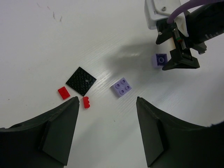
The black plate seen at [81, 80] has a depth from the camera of 296 millimeters.
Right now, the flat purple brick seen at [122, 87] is 152 millimeters from the gripper tips.
